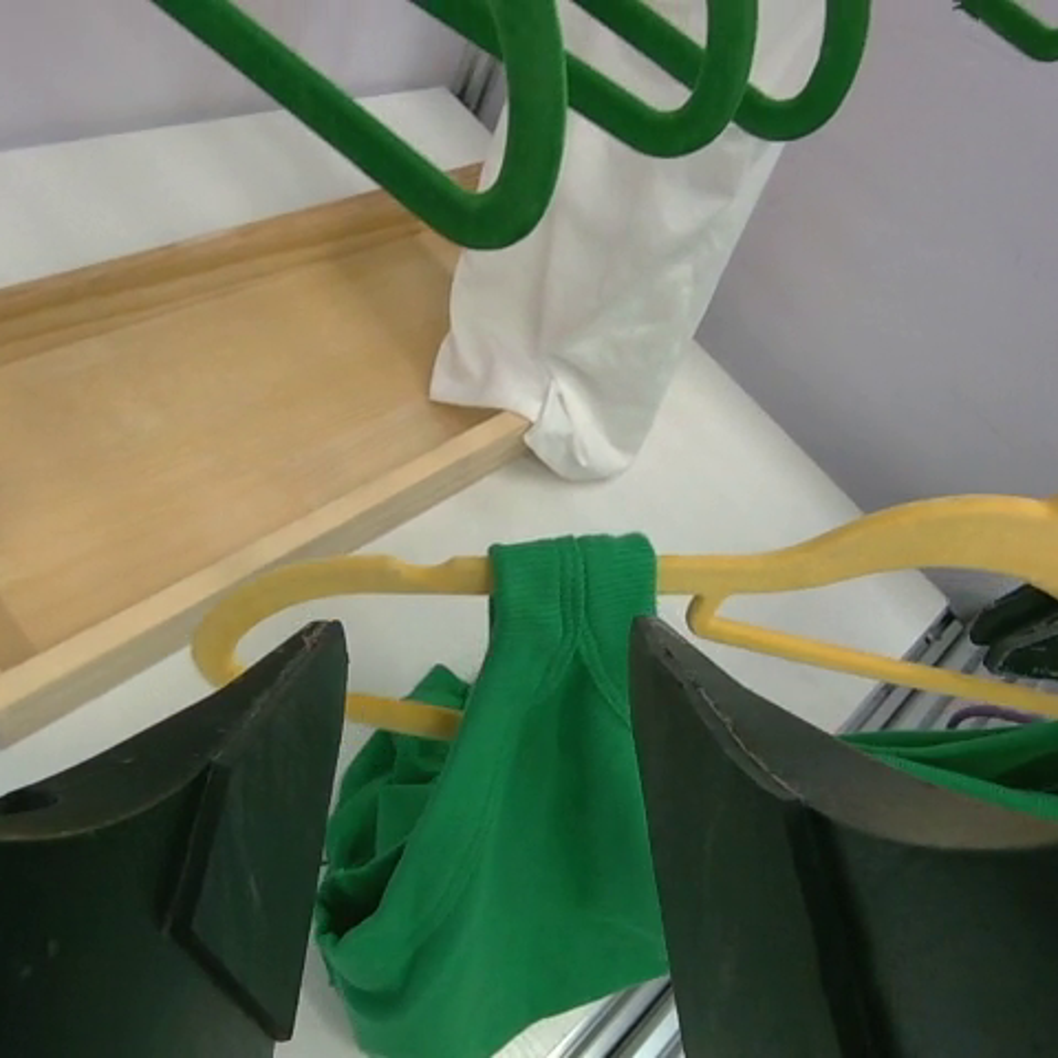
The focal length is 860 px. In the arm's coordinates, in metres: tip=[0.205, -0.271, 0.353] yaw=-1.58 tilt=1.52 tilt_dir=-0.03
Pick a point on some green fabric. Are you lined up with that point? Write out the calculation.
Green fabric: pixel (490, 902)
Where the gripper would land if lowered vertically: (250, 971)
Gap right in the picture ≈ 0.058 m
Gap up in the picture ≈ -0.002 m
Picture right, in the arm's axes = (cos(yaw), sin(yaw)) = (cos(-1.58), sin(-1.58)) = (-0.009, -1.000)
Picture up, in the arm's axes = (-sin(yaw), cos(yaw)) = (1.000, -0.009)
Move = gap right * picture right + gap up * picture up = 0.058 * (-0.009, -1.000) + (-0.002) * (1.000, -0.009) = (-0.003, -0.058) m
Goal = tip + move = (0.205, -0.271) + (-0.003, -0.058) = (0.202, -0.329) m
Distance to move = sqrt((-0.003)^2 + (-0.058)^2) = 0.058 m
Lined up (within 0.02 m)? 0.058 >= 0.02, so no
